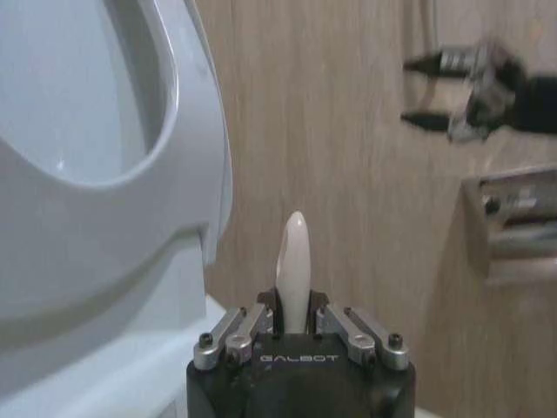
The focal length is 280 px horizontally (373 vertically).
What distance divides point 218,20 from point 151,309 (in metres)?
0.588

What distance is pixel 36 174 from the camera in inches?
6.44

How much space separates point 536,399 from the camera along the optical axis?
49.0cm

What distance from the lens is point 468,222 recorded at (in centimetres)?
52.2

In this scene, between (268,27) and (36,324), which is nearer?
(36,324)

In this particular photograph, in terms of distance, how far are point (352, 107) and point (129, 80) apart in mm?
429

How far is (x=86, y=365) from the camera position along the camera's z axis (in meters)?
0.226

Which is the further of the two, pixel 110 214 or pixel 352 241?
pixel 352 241

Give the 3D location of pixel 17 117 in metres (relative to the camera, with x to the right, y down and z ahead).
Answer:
(-0.205, -0.056, 0.223)

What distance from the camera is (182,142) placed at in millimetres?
295

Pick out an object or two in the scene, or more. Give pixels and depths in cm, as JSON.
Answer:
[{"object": "toilet brush", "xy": [293, 257], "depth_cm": 19.4}]

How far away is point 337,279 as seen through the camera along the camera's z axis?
600 mm

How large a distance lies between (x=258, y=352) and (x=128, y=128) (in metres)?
0.244

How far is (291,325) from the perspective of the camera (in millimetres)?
181

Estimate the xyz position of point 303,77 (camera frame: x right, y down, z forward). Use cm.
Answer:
(5.3, -22.6, 62.3)

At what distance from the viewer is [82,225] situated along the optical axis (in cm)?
19.6

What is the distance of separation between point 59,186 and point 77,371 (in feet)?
0.376
